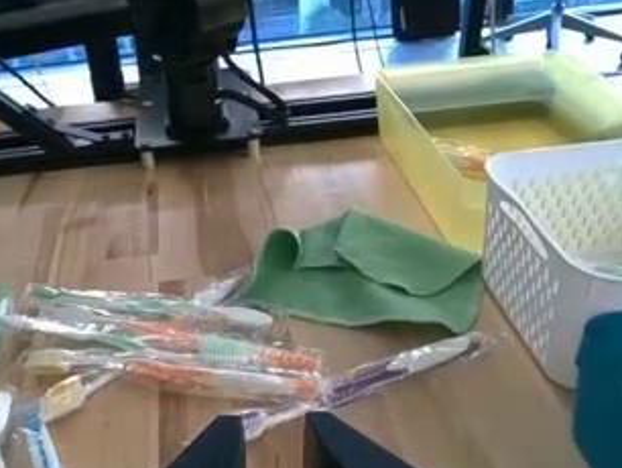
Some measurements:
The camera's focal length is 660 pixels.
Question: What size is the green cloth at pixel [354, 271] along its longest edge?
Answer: 154 mm

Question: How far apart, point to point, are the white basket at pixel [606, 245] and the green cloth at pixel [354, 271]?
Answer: 178 mm

